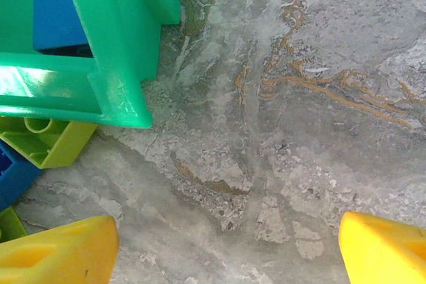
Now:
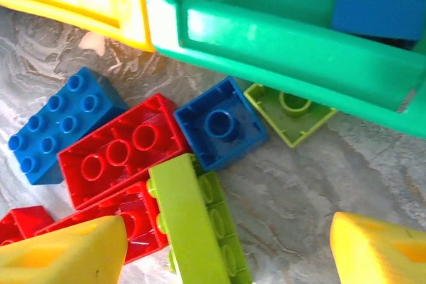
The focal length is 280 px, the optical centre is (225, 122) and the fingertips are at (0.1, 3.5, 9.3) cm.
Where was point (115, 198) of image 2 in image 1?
out of view
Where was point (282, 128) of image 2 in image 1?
[29, 152]
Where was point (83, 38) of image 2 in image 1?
out of view
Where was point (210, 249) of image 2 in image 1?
out of view
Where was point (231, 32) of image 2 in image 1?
out of view
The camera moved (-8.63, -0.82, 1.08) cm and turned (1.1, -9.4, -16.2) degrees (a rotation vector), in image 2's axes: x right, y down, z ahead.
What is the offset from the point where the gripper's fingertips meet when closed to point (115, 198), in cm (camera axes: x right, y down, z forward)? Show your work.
In image 1: out of view, so can't triangulate
Estimated depth ≈ 13.0 cm
Right of the camera = (x − centre x) × depth ÷ focal length = (115 − 225) × 13.0 ÷ 280 = -5.1 cm
Down from the camera = (y − centre y) × depth ÷ focal length = (198 − 122) × 13.0 ÷ 280 = 3.5 cm
Offset = (right, down, depth) − fingertips = (-5.1, 3.5, 13.0) − (0.1, 3.5, 9.3) = (-5.2, 0.0, 3.7) cm
Would closing now pinch that exact spot? no
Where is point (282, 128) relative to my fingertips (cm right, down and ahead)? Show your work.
In image 1: (29, 152)
Lens distortion: small
With the camera's turn undone = (29, 152) rotated by (-1.1, 9.4, 16.2) degrees = (89, 110)
Parallax in x = 89 − 282 = -193 px
Pixels from centre = 89 − 225 = -136 px
Depth = (focal length × move right − pixels from centre × move ahead) ÷ parallax = (280 × (-8.63) − (-136) × 1.08) ÷ (-193) = (-2416.4 − (-146.88)) ÷ (-193) = -2269.52 ÷ (-193) = 11.8 cm
Right of the camera = (x − centre x) × depth ÷ focal length = (282 − 225) × 11.8 ÷ 280 = 2.4 cm
Down from the camera = (y − centre y) × depth ÷ focal length = (128 − 122) × 11.8 ÷ 280 = 0.3 cm
Offset = (right, down, depth) − fingertips = (2.4, 0.3, 11.8) − (0.1, 3.5, 9.3) = (2.3, -3.2, 2.5) cm
Would closing now pinch that exact spot? no
